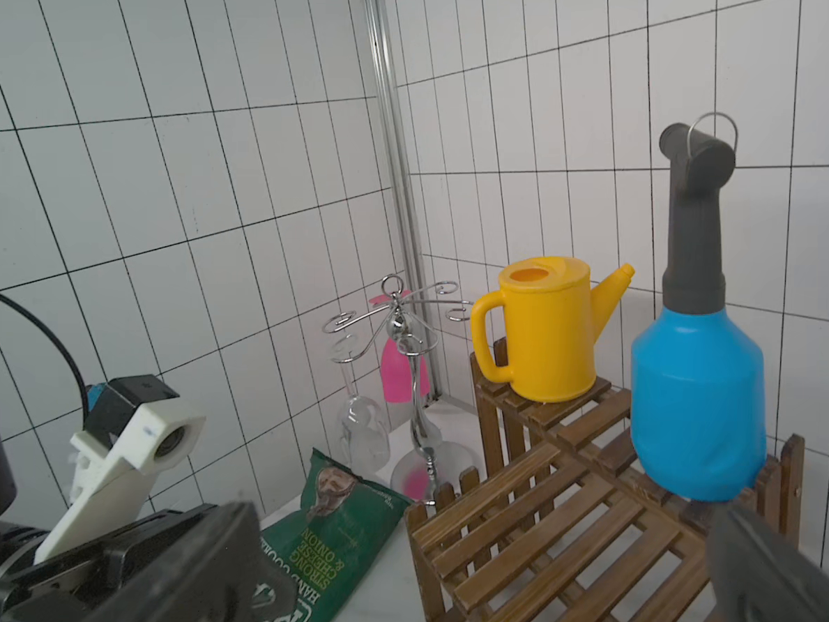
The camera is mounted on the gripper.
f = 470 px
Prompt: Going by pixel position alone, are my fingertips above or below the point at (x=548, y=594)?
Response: above

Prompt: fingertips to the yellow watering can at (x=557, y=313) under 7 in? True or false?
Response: false

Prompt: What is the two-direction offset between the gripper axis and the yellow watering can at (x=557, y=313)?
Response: right by 2.7 in and down by 6.3 in

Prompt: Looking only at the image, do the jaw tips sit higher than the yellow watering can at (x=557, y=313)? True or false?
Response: false

